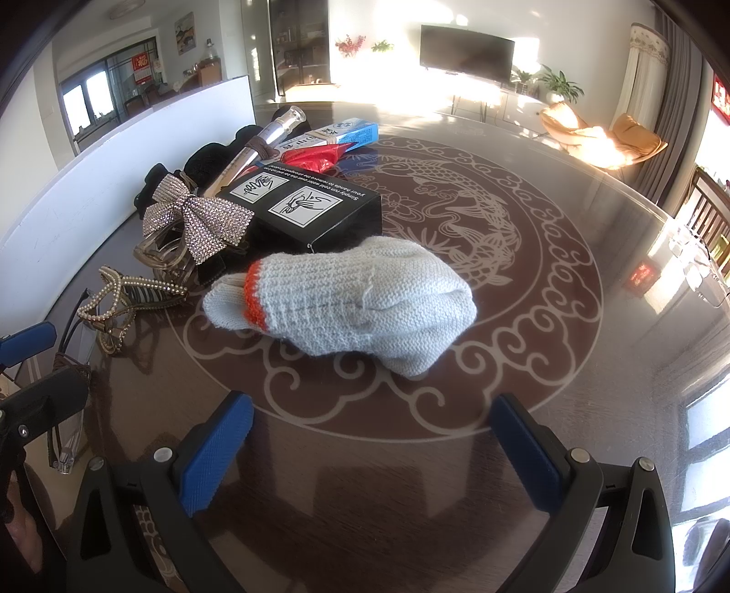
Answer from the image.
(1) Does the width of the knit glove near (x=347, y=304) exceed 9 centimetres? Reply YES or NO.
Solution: NO.
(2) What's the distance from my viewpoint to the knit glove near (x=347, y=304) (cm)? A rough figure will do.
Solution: About 10 centimetres.
